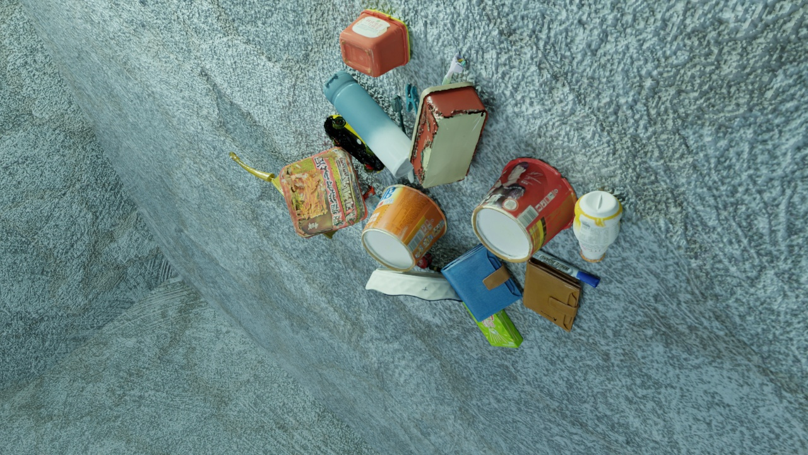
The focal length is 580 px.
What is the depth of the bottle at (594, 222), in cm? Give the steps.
Edges: (601, 190), (589, 262)
Physical span across the view ≈ 10.3 cm
Span in the image = √((601 − 589)² + (262 − 190)²) = 73 px
Distance = focal length × physical span / span in the image = 580 × 10.3 / 73 = 81.8 cm
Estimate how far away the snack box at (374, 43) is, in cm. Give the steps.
Edges: (340, 43), (409, 43)
Physical span across the view ≈ 10.6 cm
Span in the image = 409 − 340 = 69 px
Distance = focal length × physical span / span in the image = 580 × 10.6 / 69 = 89.1 cm
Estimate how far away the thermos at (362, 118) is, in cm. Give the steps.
Edges: (329, 78), (412, 173)
Physical span across the view ≈ 22.1 cm
Span in the image = √((412 − 329)² + (173 − 78)²) = 126 px
Distance = focal length × physical span / span in the image = 580 × 22.1 / 126 = 101.7 cm
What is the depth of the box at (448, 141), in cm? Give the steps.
Edges: (459, 82), (436, 186)
Physical span across the view ≈ 16.2 cm
Span in the image = √((459 − 436)² + (186 − 82)²) = 107 px
Distance = focal length × physical span / span in the image = 580 × 16.2 / 107 = 87.8 cm
